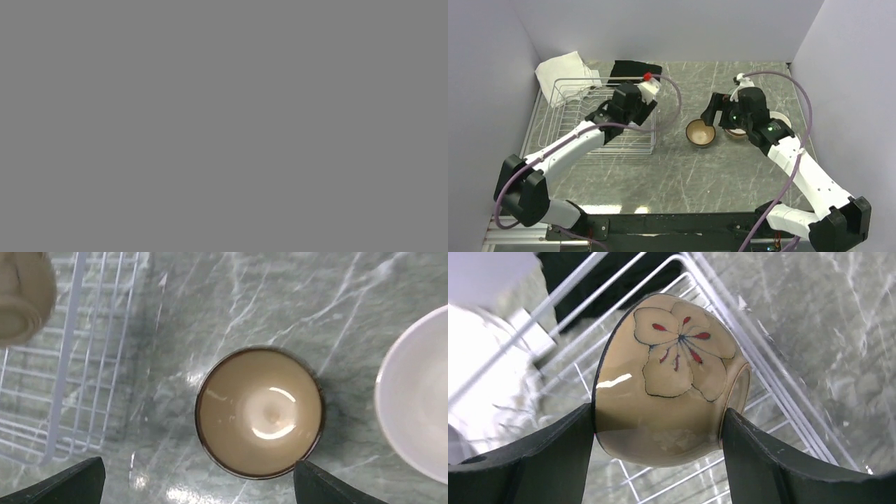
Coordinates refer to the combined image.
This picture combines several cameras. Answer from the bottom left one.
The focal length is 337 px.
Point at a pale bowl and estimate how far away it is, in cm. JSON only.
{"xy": [433, 393], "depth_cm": 24.7}
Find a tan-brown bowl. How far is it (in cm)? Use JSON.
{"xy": [261, 413], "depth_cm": 32.8}
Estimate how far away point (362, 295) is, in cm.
30.6
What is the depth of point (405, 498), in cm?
28.6
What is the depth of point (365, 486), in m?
0.30
